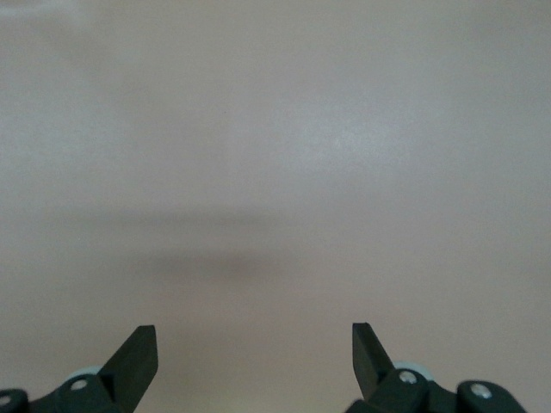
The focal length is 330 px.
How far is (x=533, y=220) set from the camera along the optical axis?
1.989ft

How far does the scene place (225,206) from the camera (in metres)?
0.62

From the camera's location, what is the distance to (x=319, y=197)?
24.17 inches

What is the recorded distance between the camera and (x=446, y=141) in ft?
1.96

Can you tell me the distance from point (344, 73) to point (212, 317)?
0.52 metres

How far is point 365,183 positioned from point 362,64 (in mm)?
212

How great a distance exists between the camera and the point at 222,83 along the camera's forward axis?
23.51 inches

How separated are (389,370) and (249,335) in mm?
575

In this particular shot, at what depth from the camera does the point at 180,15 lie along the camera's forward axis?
587 mm

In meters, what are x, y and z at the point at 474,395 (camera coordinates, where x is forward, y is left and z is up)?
(0.095, -0.057, -0.054)

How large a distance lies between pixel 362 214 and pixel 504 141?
0.933 ft

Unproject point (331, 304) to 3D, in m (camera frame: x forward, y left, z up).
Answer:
(0.636, -0.102, -0.184)

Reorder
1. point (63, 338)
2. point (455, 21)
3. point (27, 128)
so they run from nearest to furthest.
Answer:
1. point (455, 21)
2. point (27, 128)
3. point (63, 338)

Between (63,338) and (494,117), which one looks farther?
(63,338)

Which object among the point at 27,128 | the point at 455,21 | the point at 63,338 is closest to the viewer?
the point at 455,21

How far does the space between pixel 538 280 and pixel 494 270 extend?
8.4 cm

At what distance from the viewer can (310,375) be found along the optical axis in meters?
0.65

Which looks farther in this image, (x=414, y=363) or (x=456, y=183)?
(x=414, y=363)

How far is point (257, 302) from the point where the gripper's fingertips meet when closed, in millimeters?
492

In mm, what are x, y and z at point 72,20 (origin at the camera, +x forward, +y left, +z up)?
(594, 368, 338)

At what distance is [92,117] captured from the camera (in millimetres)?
611

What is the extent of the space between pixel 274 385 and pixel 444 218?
0.46 metres

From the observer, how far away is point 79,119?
0.61 metres

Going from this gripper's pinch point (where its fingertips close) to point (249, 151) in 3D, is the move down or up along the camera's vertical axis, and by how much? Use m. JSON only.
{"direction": "up", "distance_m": 0.162}

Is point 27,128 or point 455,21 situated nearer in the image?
point 455,21

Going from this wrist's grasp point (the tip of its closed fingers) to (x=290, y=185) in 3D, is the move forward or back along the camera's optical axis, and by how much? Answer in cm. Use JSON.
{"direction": "forward", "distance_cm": 44.9}

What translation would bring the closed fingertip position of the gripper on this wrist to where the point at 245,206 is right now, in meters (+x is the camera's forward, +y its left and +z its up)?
(0.456, 0.048, 0.061)
